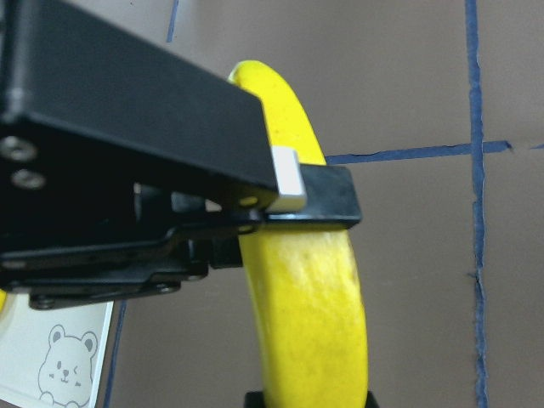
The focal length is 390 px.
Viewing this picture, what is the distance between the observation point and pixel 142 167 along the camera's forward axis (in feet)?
0.224

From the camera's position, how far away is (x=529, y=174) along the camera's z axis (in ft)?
1.045

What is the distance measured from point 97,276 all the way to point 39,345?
1.801 ft

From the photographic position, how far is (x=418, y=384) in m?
0.320

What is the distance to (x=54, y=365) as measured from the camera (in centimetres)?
52.8

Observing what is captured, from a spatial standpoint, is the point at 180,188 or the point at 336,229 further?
the point at 336,229

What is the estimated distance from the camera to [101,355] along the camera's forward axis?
490mm

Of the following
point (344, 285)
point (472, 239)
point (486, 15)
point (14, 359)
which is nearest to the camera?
point (344, 285)

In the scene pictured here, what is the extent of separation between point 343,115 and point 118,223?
13.80 inches

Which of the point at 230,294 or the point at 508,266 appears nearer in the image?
the point at 508,266

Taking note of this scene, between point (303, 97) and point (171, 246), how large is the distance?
371 mm

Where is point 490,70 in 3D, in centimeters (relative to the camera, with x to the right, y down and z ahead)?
(19.5, -11.9, 35.3)

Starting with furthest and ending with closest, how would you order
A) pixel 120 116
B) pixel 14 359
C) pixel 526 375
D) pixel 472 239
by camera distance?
pixel 14 359 > pixel 472 239 > pixel 526 375 > pixel 120 116

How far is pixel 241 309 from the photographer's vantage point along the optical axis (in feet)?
1.362

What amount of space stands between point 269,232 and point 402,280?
10.53 inches

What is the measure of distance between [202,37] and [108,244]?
516 millimetres

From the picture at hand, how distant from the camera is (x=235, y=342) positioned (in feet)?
1.344

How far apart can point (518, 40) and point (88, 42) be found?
0.396 meters

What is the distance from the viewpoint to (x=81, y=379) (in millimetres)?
498

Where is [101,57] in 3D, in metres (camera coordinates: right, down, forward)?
(-0.027, -0.023, 0.063)

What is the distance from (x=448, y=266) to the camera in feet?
1.085

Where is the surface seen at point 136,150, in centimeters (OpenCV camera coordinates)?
(-2.2, -0.8, 6.3)

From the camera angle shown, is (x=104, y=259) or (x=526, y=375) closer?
(x=104, y=259)
